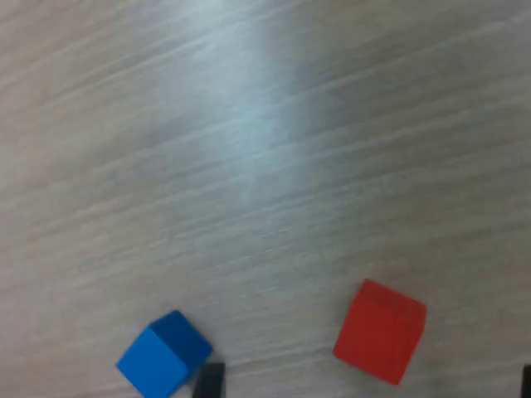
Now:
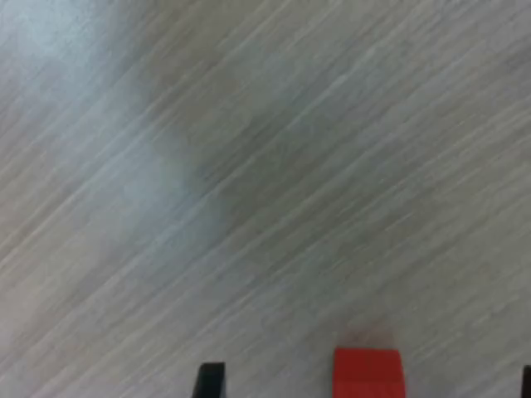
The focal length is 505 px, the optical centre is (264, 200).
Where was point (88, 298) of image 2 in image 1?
[164, 142]
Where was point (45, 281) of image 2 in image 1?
[134, 112]
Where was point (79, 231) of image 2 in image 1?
[182, 79]
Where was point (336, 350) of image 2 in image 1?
[367, 281]
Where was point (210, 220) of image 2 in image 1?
[303, 113]
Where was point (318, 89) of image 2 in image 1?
[464, 25]
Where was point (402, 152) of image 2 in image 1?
[520, 118]
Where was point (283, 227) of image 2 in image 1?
[368, 147]
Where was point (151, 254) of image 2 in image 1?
[236, 125]
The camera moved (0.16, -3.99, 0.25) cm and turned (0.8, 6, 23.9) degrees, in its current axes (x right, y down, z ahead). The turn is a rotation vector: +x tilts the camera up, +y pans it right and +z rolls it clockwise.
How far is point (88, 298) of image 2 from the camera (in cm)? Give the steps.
Match in image 1: (164, 142)
Lens distortion: small
With the camera's turn undone = (164, 142) rotated by (-0.8, -6, -23.9) degrees = (95, 205)
Parallax in y = 205 − 298 = -93 px
Pixels from centre = 205 − 200 = 5 px
Depth = (focal length × move down − pixels from centre × move ahead) ÷ parallax = (505 × (-3.99) − 5 × 0.25) ÷ (-93) = (-2014.95 − 1.25) ÷ (-93) = -2016.2 ÷ (-93) = 21.7 cm
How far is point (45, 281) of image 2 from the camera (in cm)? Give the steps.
Match in image 1: (134, 112)
Lens distortion: small
With the camera's turn undone = (134, 112) rotated by (-0.8, -6, -23.9) degrees = (53, 189)
Parallax in y = 189 − 281 = -92 px
Pixels from centre = 189 − 200 = -11 px
Depth = (focal length × move down − pixels from centre × move ahead) ÷ parallax = (505 × (-3.99) − (-11) × 0.25) ÷ (-92) = (-2014.95 − (-2.75)) ÷ (-92) = -2012.2 ÷ (-92) = 21.9 cm
